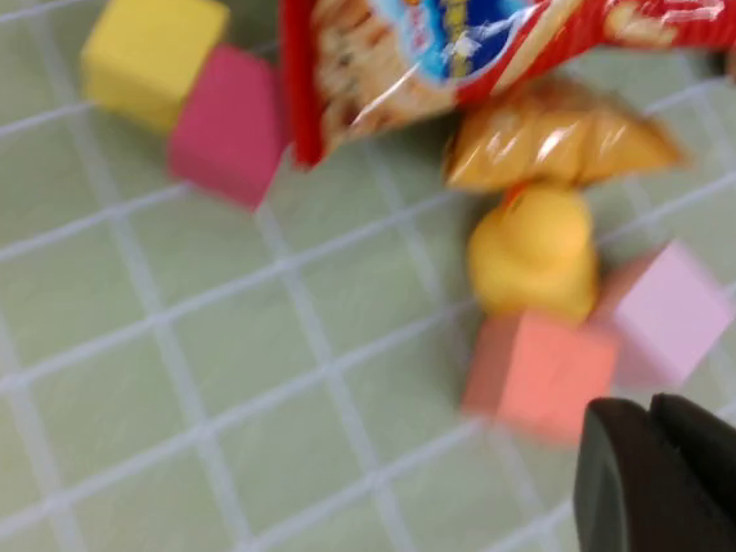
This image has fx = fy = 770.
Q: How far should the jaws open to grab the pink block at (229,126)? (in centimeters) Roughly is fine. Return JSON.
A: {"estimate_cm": 3}
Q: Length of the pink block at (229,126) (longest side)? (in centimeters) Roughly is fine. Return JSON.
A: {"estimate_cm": 5}
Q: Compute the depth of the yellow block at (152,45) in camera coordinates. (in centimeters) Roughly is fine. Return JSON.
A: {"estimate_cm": 26}
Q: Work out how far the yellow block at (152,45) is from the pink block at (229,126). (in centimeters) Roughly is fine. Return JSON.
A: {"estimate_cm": 4}
